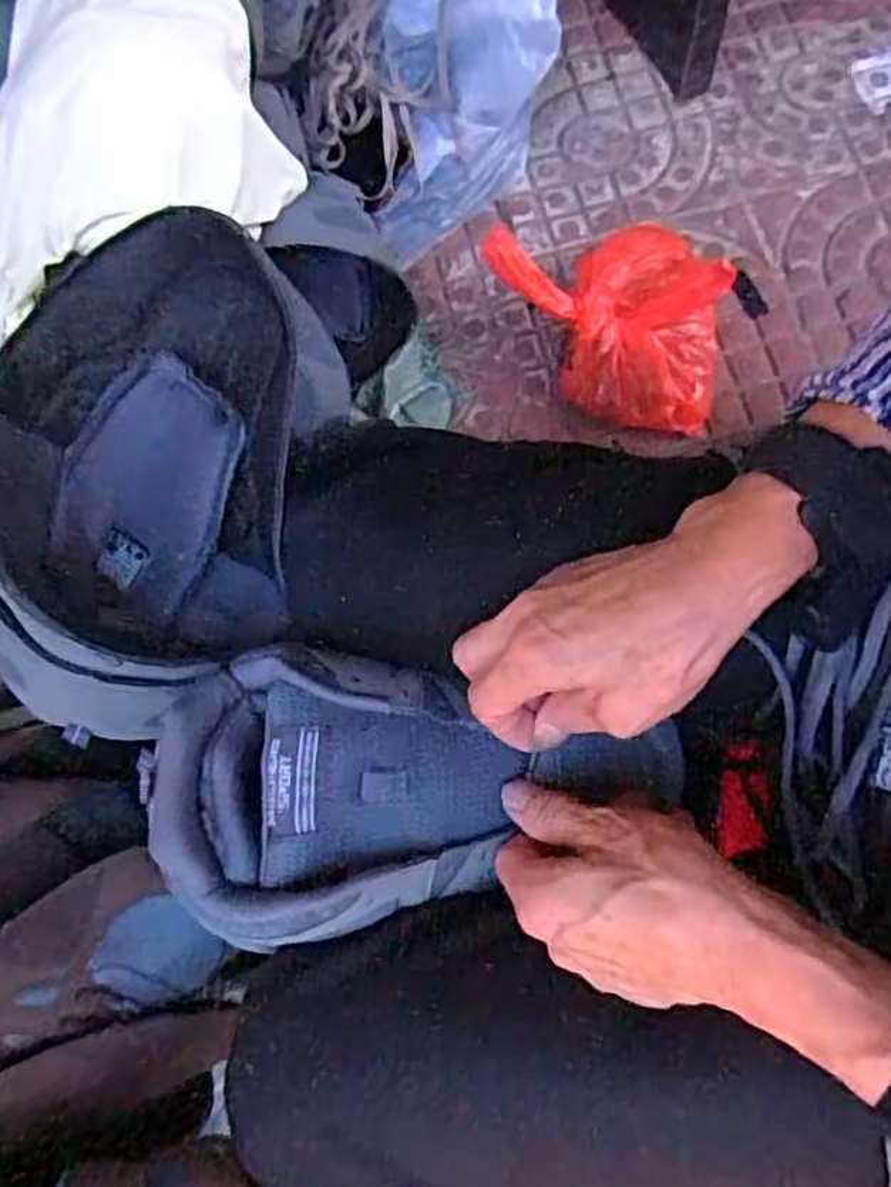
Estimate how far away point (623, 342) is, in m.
0.70
